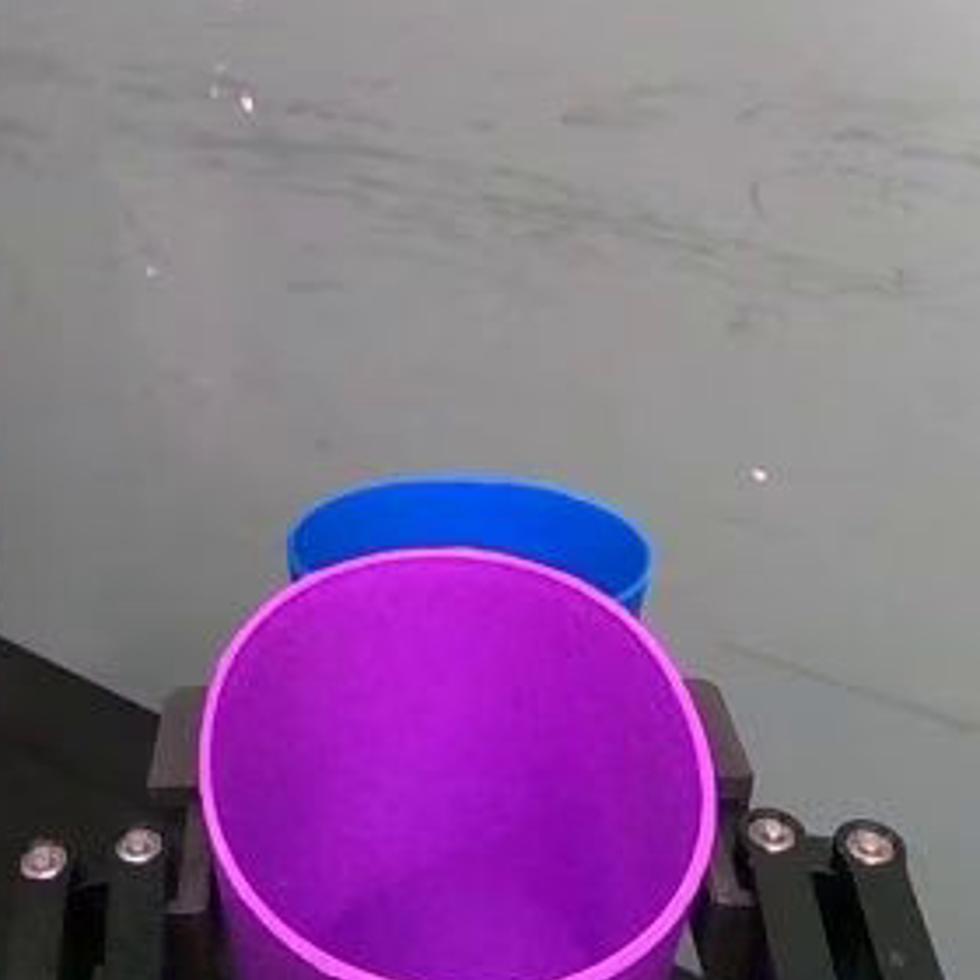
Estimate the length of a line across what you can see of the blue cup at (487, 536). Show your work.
Real span ≈ 6.3 cm
Edge pixels: (301, 519), (649, 551)
Span in pixels = √((649 - 301)² + (551 - 519)²) = 349 px
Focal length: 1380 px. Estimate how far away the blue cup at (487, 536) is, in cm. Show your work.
Depth = focal length · real span / span in pixels = 1380 · 6.3 / 349 = 24.9 cm
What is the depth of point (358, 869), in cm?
17.3
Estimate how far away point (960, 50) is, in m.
0.543
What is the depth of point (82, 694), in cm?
52.3
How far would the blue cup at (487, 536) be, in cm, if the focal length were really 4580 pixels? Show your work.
Depth = focal length · real span / span in pixels = 4580 · 6.3 / 349 = 82.7 cm
